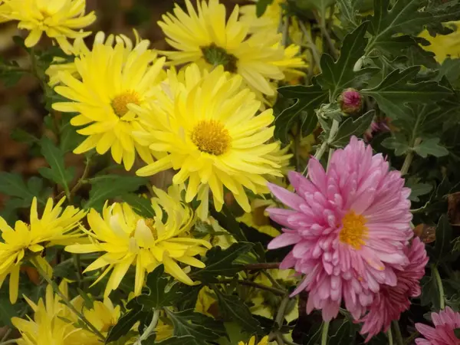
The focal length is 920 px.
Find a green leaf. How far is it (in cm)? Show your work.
Pixel: (405, 92)
Edge pixels: (361, 93), (448, 89)
Size in the image = √((448 - 361)² + (93 - 89)²) = 87 px
Physical size ≈ 3.6 cm
Distance = focal length × physical size / size in the image = 920 × 3.6 / 87 = 38.1 cm
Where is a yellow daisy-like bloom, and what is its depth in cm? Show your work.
Pixel: (210, 136)
Edge pixels: (164, 87), (261, 192)
Size in the image = √((261 - 164)² + (192 - 87)²) = 143 px
Physical size ≈ 5.8 cm
Distance = focal length × physical size / size in the image = 920 × 5.8 / 143 = 37.3 cm
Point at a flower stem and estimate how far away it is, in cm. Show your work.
Pixel: (65, 299)
Edge pixels: (31, 259), (103, 340)
Size in the image = √((103 - 31)² + (340 - 259)²) = 108 px
Physical size ≈ 4.3 cm
Distance = focal length × physical size / size in the image = 920 × 4.3 / 108 = 36.6 cm
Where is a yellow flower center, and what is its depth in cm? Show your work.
Pixel: (211, 137)
Edge pixels: (193, 128), (228, 147)
Size in the image = √((228 - 193)² + (147 - 128)²) = 40 px
Physical size ≈ 1.7 cm
Distance = focal length × physical size / size in the image = 920 × 1.7 / 40 = 39.1 cm
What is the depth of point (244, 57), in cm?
43.1
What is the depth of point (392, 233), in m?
0.34
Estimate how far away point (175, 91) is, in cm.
37.1
